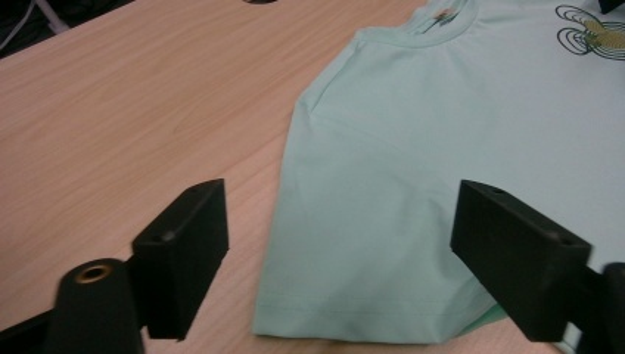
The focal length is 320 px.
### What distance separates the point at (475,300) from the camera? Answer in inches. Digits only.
5.6

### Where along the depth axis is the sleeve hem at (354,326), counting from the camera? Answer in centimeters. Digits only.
14.2

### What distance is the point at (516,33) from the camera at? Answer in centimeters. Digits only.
25.4

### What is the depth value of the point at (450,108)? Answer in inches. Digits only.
8.3

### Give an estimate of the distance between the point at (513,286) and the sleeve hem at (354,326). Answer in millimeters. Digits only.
84

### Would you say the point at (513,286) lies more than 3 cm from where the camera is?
Yes.

